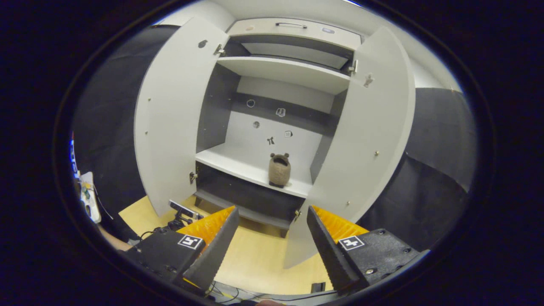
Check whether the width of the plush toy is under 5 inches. yes
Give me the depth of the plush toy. 16.9 inches
